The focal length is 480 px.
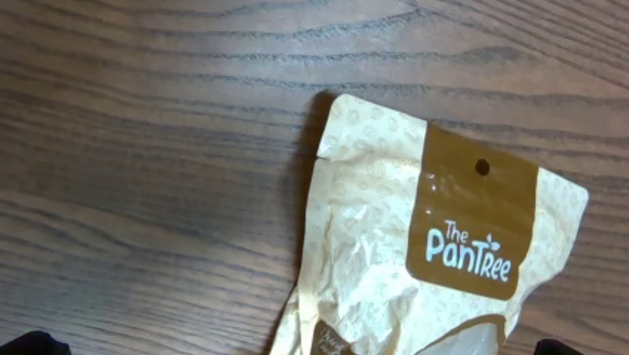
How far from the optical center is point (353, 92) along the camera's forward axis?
215 millimetres

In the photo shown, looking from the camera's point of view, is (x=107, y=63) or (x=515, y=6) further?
(x=515, y=6)

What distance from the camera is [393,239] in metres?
0.196

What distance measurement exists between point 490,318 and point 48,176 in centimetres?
20.4

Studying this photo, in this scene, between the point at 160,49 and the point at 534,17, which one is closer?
the point at 160,49

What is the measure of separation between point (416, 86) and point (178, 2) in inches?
4.26

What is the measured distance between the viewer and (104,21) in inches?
7.32

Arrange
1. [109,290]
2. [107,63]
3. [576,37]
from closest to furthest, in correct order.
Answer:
[107,63]
[109,290]
[576,37]

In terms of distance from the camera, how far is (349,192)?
19.6 centimetres

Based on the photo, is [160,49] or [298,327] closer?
[160,49]

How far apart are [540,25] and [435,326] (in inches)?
5.72

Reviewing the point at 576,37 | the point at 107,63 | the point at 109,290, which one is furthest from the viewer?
the point at 576,37

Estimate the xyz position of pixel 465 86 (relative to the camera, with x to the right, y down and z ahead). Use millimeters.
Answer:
(69, -42, 227)

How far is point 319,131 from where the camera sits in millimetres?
216

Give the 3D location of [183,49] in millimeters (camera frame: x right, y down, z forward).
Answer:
(-54, -52, 195)

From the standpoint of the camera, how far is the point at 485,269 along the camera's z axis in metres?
0.214

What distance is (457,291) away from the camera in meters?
0.208

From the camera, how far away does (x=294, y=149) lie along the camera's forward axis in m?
0.215

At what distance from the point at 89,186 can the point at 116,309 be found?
5.9cm

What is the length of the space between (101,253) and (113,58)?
0.273 feet

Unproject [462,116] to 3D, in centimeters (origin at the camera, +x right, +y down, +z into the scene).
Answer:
(6.9, -2.8, 23.0)

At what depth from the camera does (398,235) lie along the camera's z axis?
19.7 centimetres

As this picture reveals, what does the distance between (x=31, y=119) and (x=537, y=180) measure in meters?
0.227
